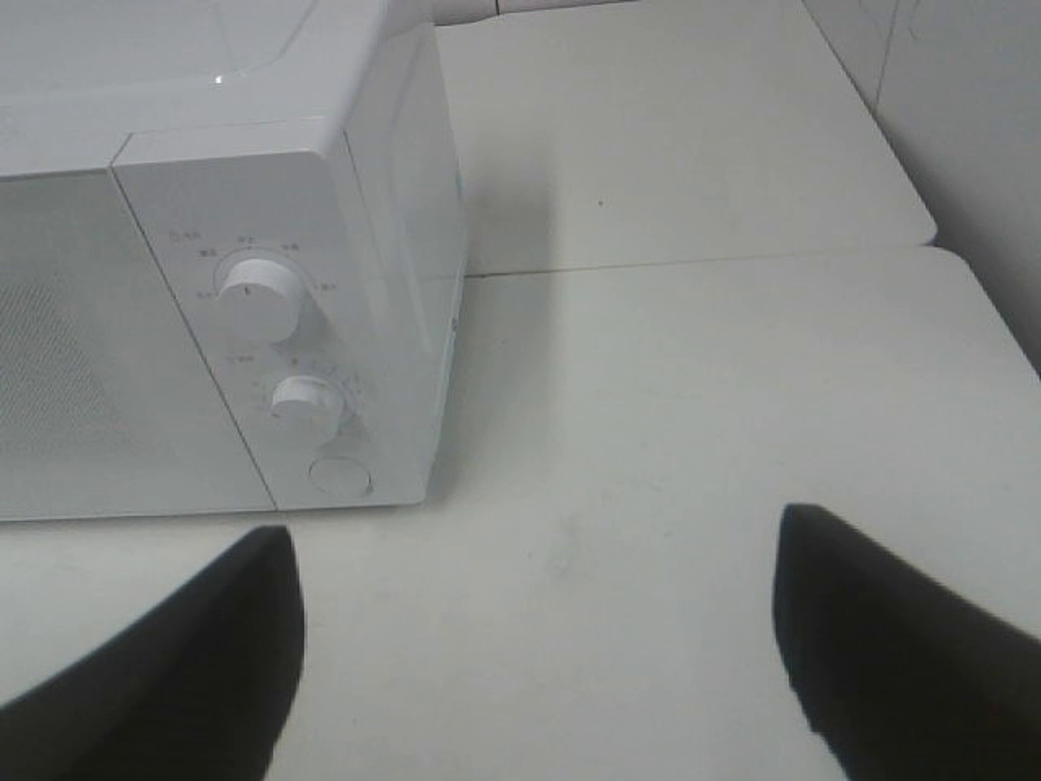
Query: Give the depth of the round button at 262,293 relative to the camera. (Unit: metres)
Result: roughly 0.365 m
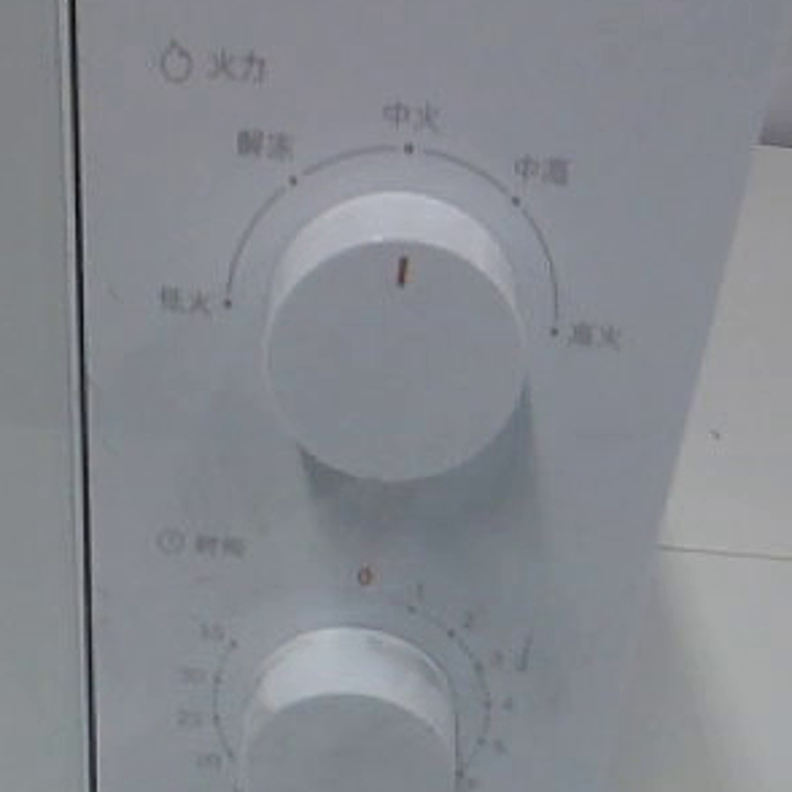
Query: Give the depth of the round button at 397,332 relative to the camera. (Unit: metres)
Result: roughly 0.184 m
